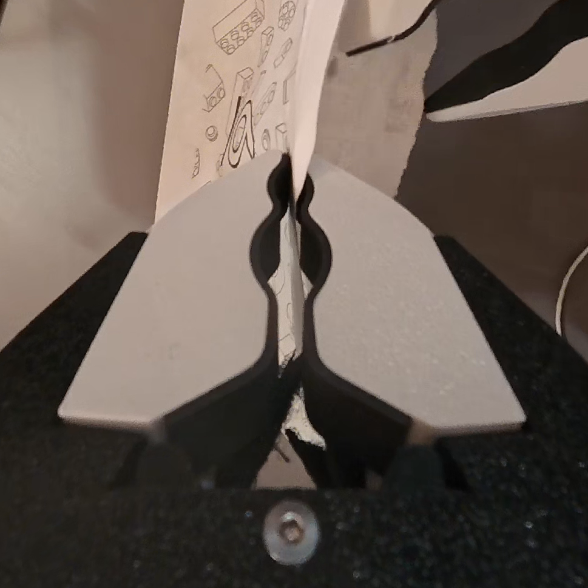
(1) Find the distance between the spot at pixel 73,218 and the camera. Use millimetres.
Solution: 265
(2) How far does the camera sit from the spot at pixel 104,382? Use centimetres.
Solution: 7.2
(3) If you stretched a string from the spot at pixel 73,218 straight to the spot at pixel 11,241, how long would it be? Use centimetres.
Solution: 4.1
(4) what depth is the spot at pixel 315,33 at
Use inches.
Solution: 4.2
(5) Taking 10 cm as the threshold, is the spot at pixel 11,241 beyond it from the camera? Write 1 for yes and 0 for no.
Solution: 1
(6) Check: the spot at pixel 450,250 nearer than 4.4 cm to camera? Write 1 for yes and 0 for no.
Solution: 0
